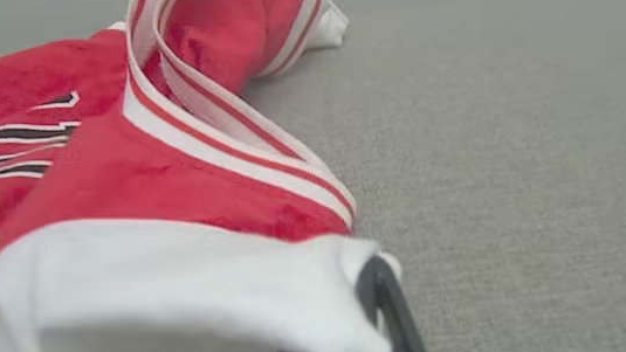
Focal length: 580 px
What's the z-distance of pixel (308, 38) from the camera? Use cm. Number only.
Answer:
30.1
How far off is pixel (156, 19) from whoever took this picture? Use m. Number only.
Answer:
0.241
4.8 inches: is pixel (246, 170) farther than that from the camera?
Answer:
yep
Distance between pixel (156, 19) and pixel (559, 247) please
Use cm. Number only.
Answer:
18.0
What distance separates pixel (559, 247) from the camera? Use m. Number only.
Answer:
0.196
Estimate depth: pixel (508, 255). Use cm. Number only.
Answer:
19.4
